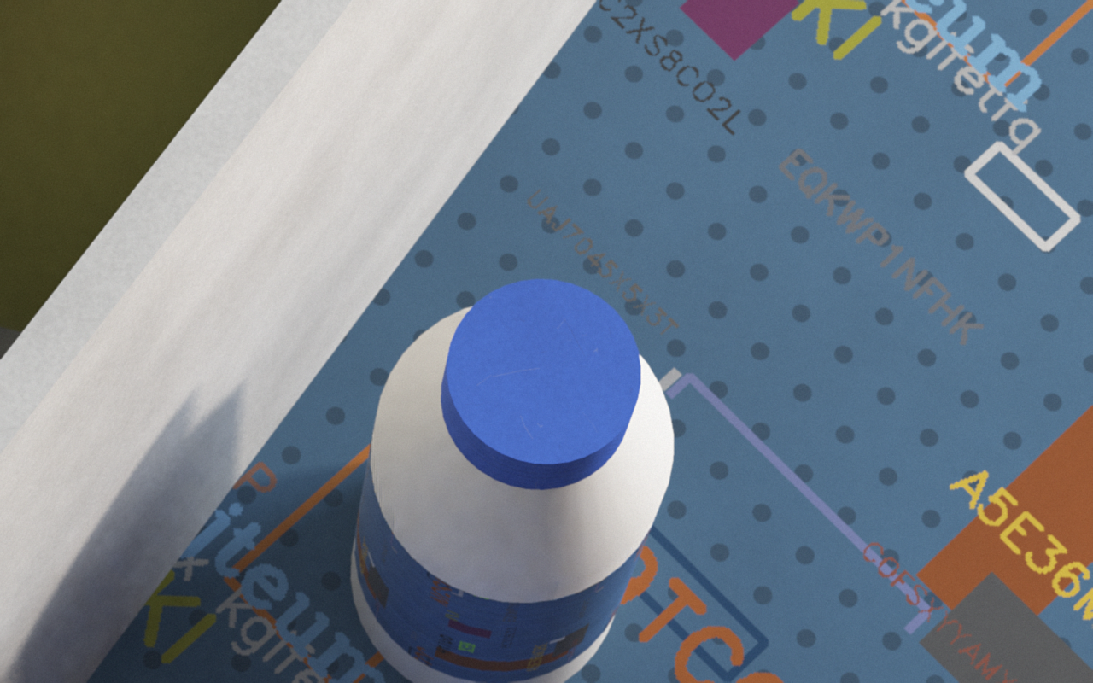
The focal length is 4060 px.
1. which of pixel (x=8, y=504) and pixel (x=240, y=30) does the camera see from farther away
Pixel (x=240, y=30).
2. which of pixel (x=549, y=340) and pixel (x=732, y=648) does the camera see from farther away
Pixel (x=732, y=648).
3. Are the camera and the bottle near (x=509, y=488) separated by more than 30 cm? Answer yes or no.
Yes.
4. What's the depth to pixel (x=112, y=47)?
Roughly 66.0 cm.
